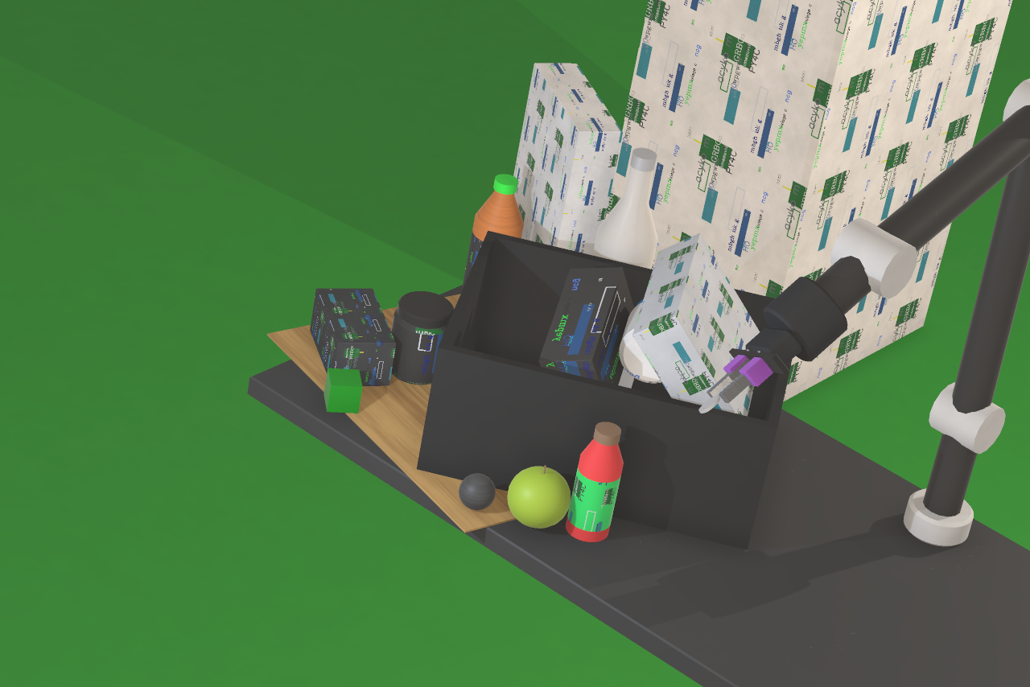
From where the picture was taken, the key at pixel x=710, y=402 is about 297cm away.
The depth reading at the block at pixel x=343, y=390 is 352cm.
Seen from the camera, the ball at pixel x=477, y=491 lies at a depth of 337cm.
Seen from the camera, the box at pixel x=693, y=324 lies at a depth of 336cm.
